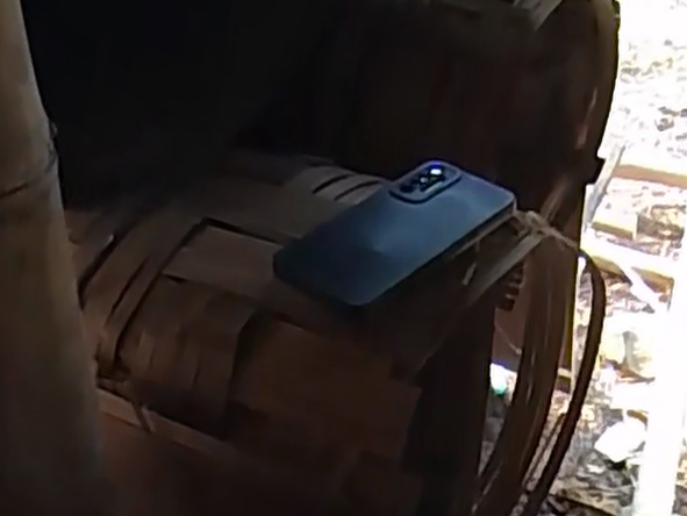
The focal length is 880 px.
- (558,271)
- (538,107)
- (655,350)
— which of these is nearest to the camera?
(558,271)

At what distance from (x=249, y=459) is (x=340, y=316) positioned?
0.10 meters

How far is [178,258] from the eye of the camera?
56.2cm

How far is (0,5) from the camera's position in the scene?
0.30m

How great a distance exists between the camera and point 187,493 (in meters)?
0.50

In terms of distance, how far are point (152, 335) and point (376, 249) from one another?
0.14m

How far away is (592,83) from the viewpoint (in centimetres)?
114.2

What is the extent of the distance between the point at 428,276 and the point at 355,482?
12.9 cm

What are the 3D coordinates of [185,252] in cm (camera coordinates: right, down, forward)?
(-10.0, -0.4, 56.5)

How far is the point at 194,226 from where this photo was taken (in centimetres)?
58.4

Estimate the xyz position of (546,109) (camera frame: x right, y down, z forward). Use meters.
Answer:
(0.275, -0.201, 1.170)

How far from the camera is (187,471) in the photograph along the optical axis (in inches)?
19.92

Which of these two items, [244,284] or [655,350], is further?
[655,350]

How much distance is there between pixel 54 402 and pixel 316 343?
6.77 inches

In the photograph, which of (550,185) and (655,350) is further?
(655,350)

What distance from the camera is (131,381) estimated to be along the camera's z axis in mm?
531

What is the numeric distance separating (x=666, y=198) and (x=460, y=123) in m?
1.86

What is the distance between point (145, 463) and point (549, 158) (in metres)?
0.90

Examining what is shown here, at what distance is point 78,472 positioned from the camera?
40.2cm

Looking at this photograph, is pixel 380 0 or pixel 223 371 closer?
pixel 223 371

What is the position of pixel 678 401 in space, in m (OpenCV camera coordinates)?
(0.721, 0.309, 1.858)

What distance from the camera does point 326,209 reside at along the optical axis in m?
0.60

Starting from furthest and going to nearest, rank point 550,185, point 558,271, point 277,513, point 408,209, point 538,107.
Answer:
1. point 550,185
2. point 538,107
3. point 558,271
4. point 408,209
5. point 277,513
